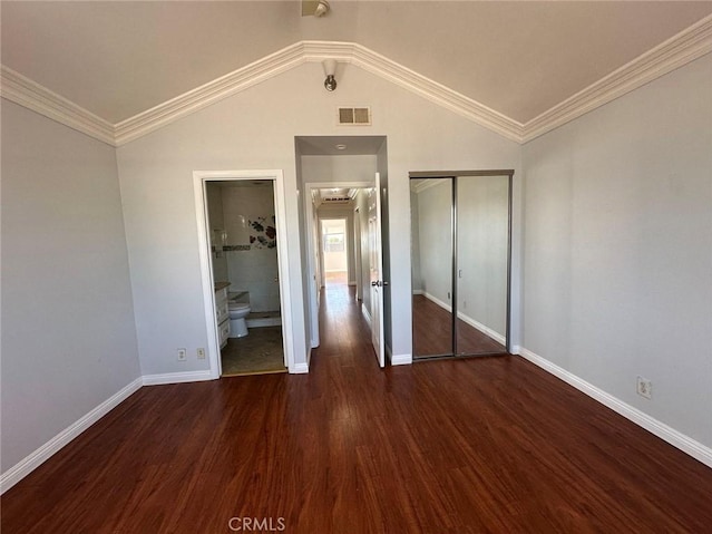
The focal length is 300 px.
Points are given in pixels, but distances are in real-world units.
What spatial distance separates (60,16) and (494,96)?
316 centimetres

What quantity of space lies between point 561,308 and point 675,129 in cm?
157

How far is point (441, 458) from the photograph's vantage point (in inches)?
73.8

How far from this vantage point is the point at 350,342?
4.02 metres

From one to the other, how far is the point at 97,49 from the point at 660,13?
3375mm

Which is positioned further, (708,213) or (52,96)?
(52,96)

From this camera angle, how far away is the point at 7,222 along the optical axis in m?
1.80

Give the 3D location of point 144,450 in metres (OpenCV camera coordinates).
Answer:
(-1.44, 1.25, 2.05)

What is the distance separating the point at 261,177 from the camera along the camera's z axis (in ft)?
9.58

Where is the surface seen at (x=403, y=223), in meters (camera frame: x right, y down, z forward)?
(0.50, -0.45, 3.11)

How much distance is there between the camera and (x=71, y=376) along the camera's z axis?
219 centimetres

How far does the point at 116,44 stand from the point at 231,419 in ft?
9.09

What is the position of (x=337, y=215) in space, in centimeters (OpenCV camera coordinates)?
(-57, -157, 922)

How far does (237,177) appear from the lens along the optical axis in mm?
2901

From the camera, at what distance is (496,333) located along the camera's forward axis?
3.59 meters

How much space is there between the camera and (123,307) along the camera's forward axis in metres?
2.77

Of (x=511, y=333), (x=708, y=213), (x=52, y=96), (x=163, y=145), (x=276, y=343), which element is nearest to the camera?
(x=708, y=213)

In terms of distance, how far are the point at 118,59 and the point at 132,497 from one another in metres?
2.79

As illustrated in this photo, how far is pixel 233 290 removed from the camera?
5052 mm

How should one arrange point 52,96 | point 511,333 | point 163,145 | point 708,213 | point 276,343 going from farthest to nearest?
point 276,343 > point 511,333 > point 163,145 > point 52,96 > point 708,213

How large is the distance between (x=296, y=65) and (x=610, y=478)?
385 centimetres

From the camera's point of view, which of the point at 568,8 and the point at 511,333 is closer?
the point at 568,8
